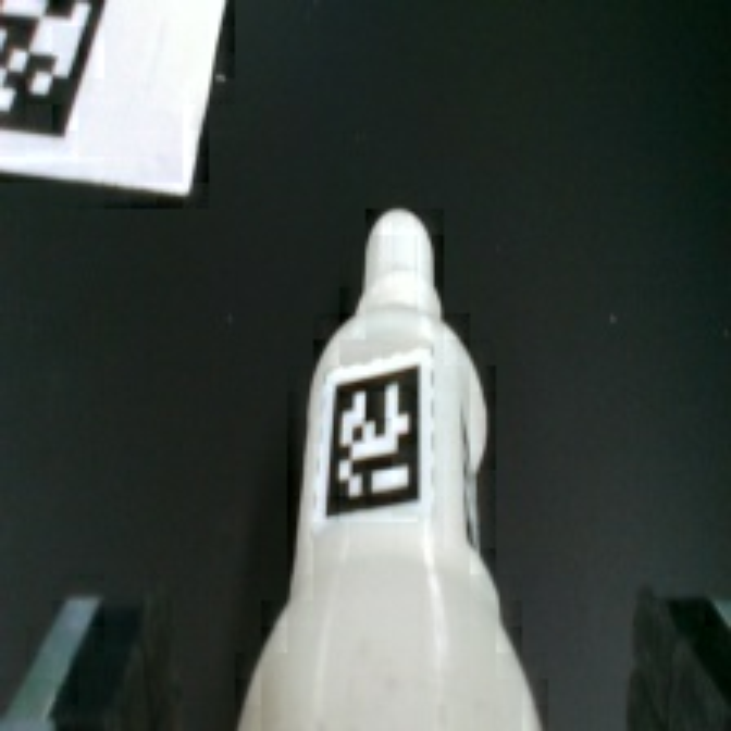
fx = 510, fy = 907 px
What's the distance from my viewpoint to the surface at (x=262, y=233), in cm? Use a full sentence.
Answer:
Seen from the camera, the surface at (x=262, y=233) lies at a depth of 18.0 cm.
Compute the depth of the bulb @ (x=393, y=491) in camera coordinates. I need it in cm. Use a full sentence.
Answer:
Seen from the camera, the bulb @ (x=393, y=491) lies at a depth of 10.2 cm.
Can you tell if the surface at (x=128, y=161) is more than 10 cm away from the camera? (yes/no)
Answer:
yes
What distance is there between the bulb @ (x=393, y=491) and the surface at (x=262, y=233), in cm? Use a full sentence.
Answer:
The vector from the bulb @ (x=393, y=491) to the surface at (x=262, y=233) has a length of 9.7 cm.
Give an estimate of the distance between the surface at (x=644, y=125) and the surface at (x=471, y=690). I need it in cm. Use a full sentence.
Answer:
From the surface at (x=644, y=125) to the surface at (x=471, y=690) it is 16.9 cm.
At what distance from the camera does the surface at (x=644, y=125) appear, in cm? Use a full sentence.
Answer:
The z-distance from the camera to the surface at (x=644, y=125) is 19.8 cm.
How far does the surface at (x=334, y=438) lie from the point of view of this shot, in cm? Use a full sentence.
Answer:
The camera depth at the surface at (x=334, y=438) is 11.2 cm.
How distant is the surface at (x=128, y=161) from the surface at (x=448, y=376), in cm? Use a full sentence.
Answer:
The direct distance between the surface at (x=448, y=376) and the surface at (x=128, y=161) works out to 13.6 cm.
